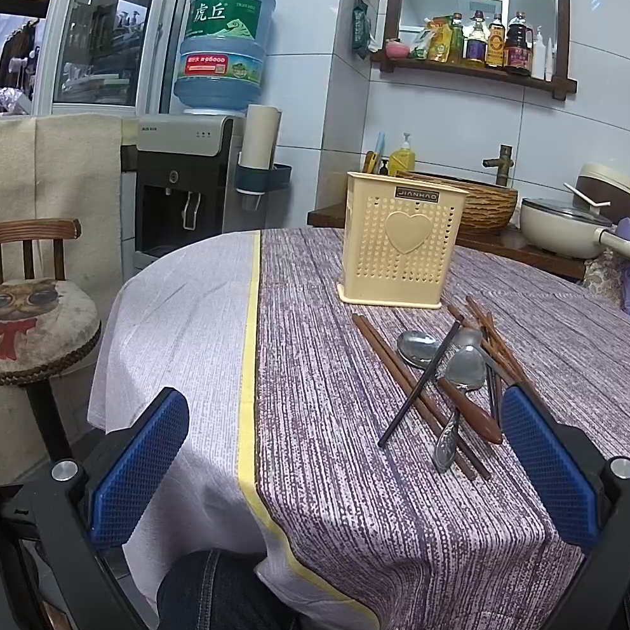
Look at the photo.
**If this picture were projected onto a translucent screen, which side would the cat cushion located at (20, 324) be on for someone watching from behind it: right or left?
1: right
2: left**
1

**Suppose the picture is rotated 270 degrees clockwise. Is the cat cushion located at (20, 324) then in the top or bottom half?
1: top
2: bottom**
2

